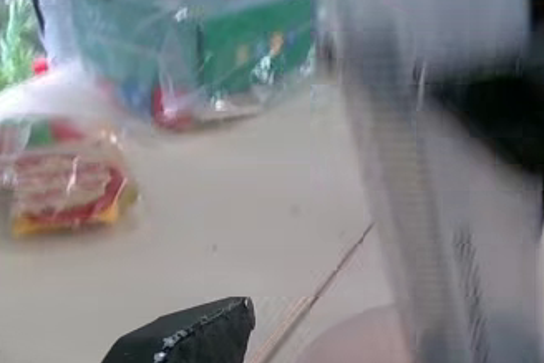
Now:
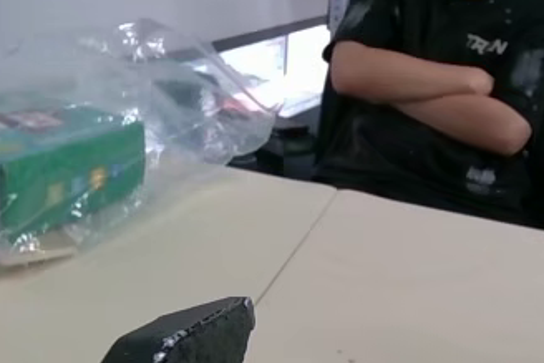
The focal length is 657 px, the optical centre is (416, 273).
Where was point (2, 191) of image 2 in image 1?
[200, 50]
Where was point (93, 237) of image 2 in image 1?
[276, 97]
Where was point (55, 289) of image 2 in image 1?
[246, 141]
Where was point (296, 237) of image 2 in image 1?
hidden
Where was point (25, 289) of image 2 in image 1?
[222, 141]
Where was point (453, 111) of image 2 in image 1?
out of view
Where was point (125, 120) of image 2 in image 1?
out of view
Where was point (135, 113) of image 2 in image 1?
out of view
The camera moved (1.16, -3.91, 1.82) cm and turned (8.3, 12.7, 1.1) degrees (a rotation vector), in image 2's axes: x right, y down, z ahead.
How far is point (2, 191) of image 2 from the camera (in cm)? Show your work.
Same point in image 1: (200, 50)
Lens distortion: too large to triangulate
Estimated depth ~ 44.7 cm
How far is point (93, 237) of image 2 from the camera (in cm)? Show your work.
Same point in image 1: (276, 97)
Lens distortion: small
Corrected for the turn = (276, 97) rotated by (-8.3, -12.7, -1.1) degrees = (117, 191)
Parallax in y = 191 - 237 = -46 px
Pixels from centre = 191 - 273 = -82 px
Depth = (focal length * move down - pixels from centre * move ahead) / parallax = (657 * (-3.91) - (-82) * 1.82) / (-46) = (-2568.87 - (-149.24)) / (-46) = -2419.63 / (-46) = 52.6 cm
